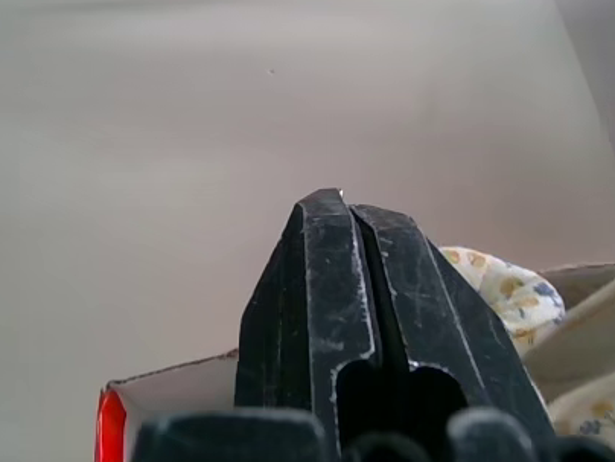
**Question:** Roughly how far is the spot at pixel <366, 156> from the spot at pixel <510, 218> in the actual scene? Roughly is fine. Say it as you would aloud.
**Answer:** sixty-six millimetres

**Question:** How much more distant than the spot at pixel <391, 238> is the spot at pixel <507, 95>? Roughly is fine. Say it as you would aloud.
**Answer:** two hundred two millimetres

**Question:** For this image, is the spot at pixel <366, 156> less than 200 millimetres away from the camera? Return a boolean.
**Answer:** false

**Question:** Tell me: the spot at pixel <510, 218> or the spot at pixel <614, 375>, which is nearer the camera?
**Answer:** the spot at pixel <614, 375>

